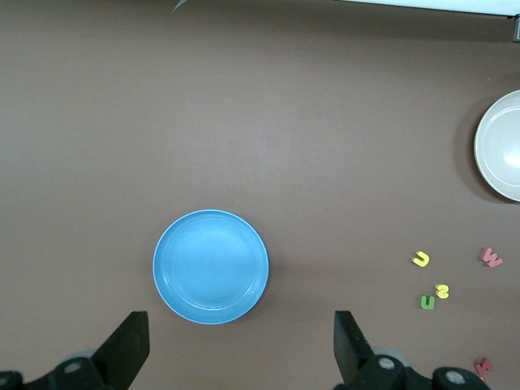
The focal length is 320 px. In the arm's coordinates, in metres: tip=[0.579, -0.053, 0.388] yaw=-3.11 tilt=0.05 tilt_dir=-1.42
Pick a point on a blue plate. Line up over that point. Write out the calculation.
Blue plate: pixel (210, 257)
Going straight down, the gripper lands at: (258, 225)
Offset right in the image: about -0.087 m
Offset up in the image: about -0.055 m
Image right, in the arm's axes = (cos(yaw), sin(yaw)) = (cos(-3.11), sin(-3.11)) = (-1.000, -0.032)
Image up, in the arm's axes = (-sin(yaw), cos(yaw)) = (0.032, -1.000)
Move = offset right * image right + offset up * image up = -0.087 * (-1.000, -0.032) + (-0.055) * (0.032, -1.000) = (0.085, 0.058) m
New position = tip + move = (0.579, -0.053) + (0.085, 0.058) = (0.664, 0.005) m
Length of the move = sqrt(0.085^2 + 0.058^2) = 0.103 m
Lined up before moving (within 0.02 m)? 0.103 >= 0.02, so no
